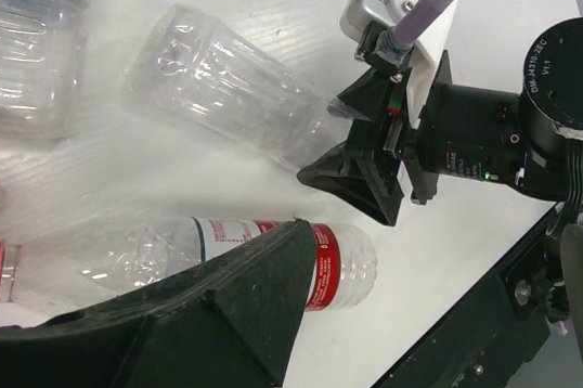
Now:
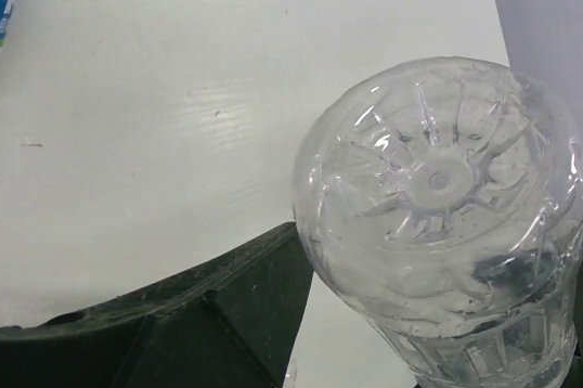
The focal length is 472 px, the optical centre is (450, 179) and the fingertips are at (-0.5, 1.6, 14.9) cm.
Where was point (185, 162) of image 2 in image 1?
[258, 80]
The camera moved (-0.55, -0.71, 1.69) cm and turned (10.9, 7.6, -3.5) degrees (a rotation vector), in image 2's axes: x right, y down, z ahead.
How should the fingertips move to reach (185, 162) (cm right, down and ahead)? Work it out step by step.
In image 1: (258, 80)
Lens distortion: small
Without the rotation = (258, 80) rotated by (-10.9, -7.6, 3.5) degrees = (190, 154)
Disparity in y = 154 - 162 = -8 px, too small to triangulate
Depth by eye: about 32.4 cm
Right of the camera: about -18.4 cm
Down from the camera: about -1.2 cm
Offset = (right, down, depth) - fingertips = (-18.4, -1.2, 32.4) - (-0.5, 1.6, 14.9) = (-17.9, -2.8, 17.5) cm
Would the fingertips close on that exact spot? no
